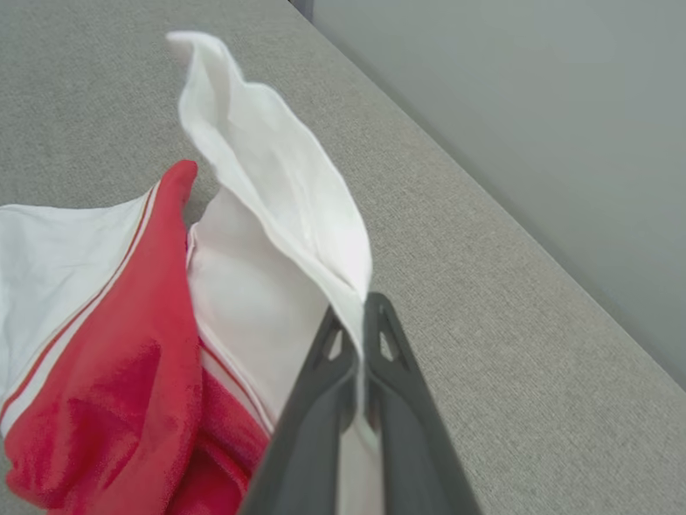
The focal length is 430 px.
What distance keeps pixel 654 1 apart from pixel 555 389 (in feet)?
1.095

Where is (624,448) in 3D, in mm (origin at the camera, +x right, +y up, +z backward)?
(176, -119, -261)

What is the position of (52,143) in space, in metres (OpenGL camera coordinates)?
(-0.194, 0.076, -0.284)

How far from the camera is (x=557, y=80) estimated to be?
45.4cm

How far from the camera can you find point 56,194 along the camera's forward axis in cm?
26.9

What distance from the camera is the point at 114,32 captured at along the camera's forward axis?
13.49 inches

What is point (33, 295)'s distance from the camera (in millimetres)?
231

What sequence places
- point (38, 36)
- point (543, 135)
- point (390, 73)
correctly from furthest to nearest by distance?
point (390, 73) → point (543, 135) → point (38, 36)

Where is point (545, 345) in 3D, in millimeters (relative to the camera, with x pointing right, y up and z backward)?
(135, -59, -284)

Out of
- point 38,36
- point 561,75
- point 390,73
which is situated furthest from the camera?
point 390,73

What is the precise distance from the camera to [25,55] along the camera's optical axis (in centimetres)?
31.8

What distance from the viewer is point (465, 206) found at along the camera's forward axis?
33.5 centimetres

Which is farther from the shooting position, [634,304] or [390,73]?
[390,73]

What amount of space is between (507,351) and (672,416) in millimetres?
129

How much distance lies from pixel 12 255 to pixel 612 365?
387 mm

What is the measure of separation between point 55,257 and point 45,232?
0.76 inches

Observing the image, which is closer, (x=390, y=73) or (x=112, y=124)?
(x=112, y=124)

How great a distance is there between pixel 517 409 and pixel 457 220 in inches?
5.41

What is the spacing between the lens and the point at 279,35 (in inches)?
15.02

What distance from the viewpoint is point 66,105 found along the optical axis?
0.988 feet

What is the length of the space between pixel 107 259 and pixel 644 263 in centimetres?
52.9

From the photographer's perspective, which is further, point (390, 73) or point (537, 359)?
point (390, 73)

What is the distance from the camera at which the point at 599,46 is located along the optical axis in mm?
403
